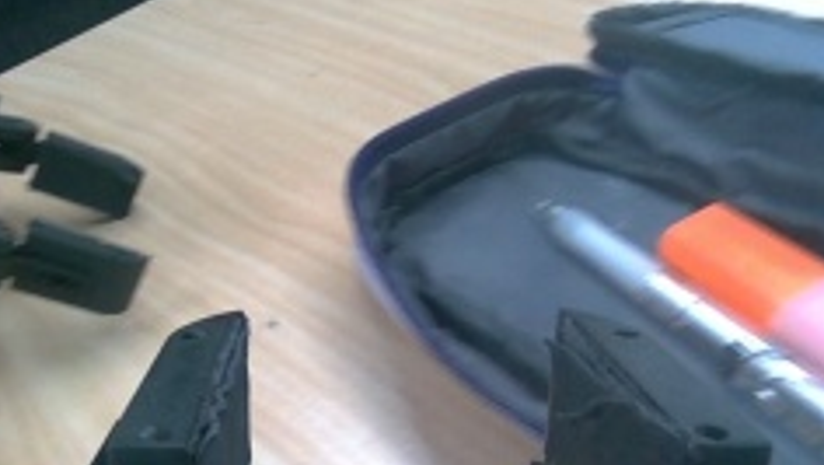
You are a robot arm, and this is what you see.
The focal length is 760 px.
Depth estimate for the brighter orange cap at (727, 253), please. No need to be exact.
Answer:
21 cm
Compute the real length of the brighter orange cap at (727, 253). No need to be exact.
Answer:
4 cm
